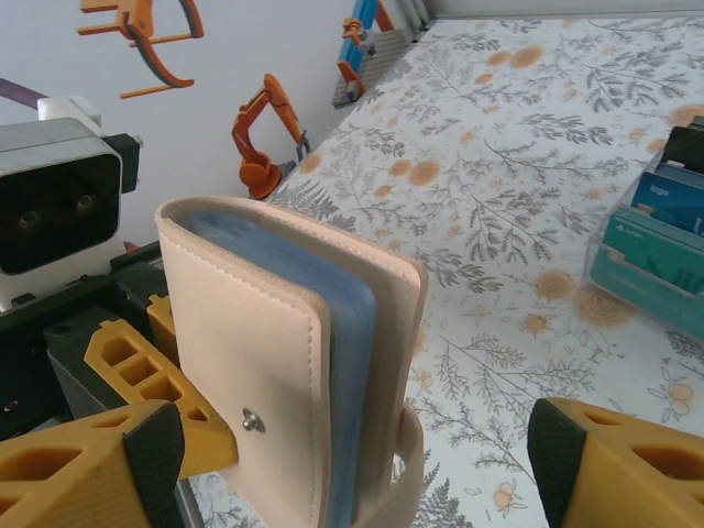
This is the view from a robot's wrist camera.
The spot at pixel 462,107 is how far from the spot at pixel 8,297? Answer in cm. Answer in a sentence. In the real scene, the spot at pixel 8,297 and the spot at pixel 462,107 are separated by 52.0 centimeters, point to point.
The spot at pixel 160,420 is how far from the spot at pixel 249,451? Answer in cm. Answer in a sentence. In the real scene, the spot at pixel 249,451 and the spot at pixel 160,420 are separated by 5.9 centimeters, point to point.
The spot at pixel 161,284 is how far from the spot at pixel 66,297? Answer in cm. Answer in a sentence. In the real scene, the spot at pixel 66,297 and the spot at pixel 161,284 are separated by 3.4 centimeters, point to point.
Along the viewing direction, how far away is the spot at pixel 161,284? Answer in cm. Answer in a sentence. The spot at pixel 161,284 is at a depth of 18.1 centimeters.
